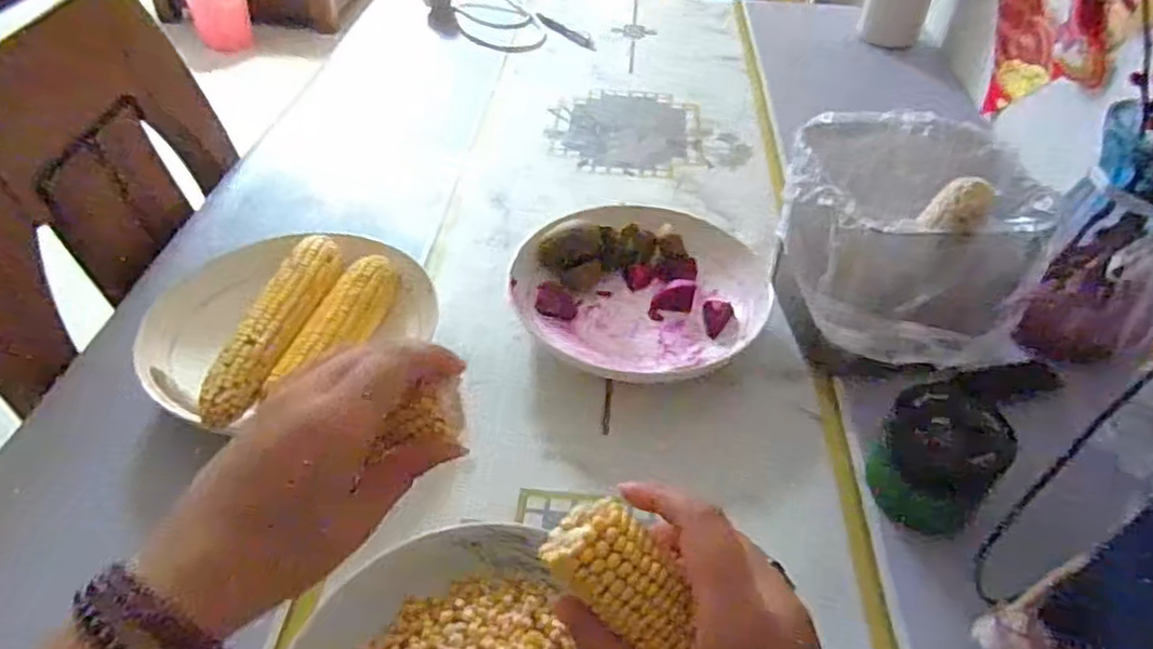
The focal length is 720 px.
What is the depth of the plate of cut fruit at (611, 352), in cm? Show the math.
Opposite edges: (509, 293), (773, 293)
True size: about 21.9 cm
Size in pixels = 773 - 509 = 264 px
Distance = focal length * true size / size in pixels = 720 * 21.9 / 264 = 59.7 cm
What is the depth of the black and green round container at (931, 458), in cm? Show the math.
Opposite edges: (977, 396), (901, 526)
True size: about 9.6 cm
Size in pixels = sqrt((977 - 901)^2 + (526 - 396)^2) = 151 px
Distance = focal length * true size / size in pixels = 720 * 9.6 / 151 = 45.8 cm
